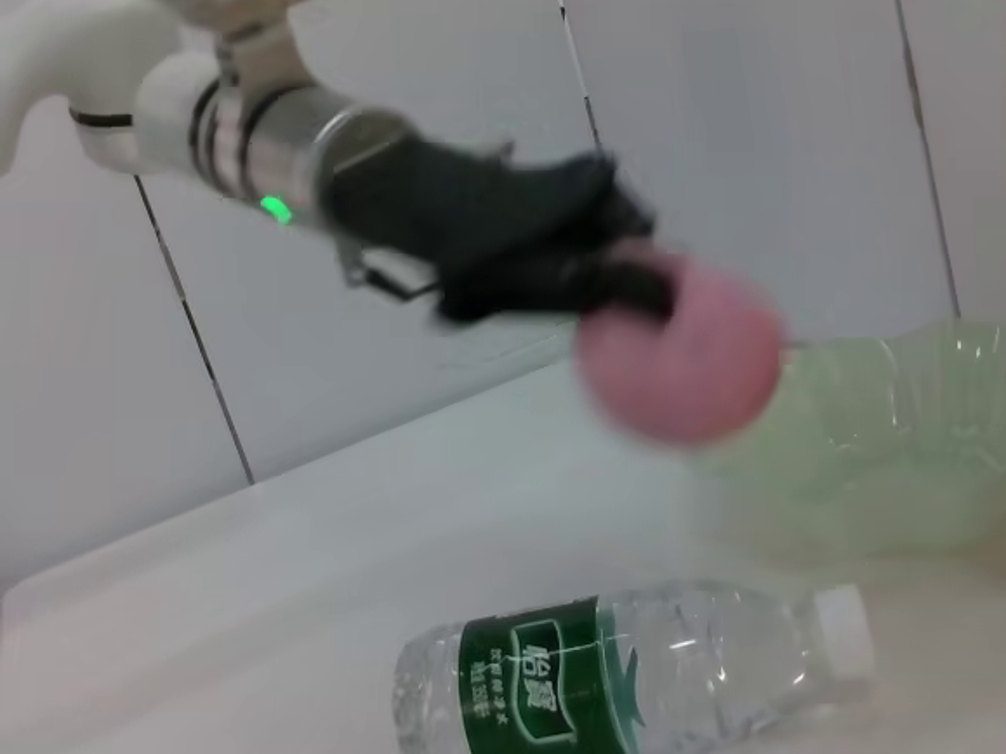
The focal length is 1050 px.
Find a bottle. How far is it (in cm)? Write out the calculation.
Pixel: (673, 668)
Edges: (397, 668), (873, 668)
Size in the image = 873 - 397 = 476 px
True size: about 17.8 cm
Distance = focal length * true size / size in the image = 1050 * 17.8 / 476 = 39.3 cm
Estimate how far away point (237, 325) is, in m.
0.891
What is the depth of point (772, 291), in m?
0.847
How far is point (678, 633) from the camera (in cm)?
38.8
